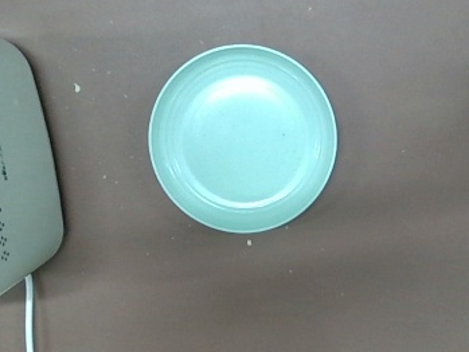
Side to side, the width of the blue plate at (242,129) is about 19.7cm.
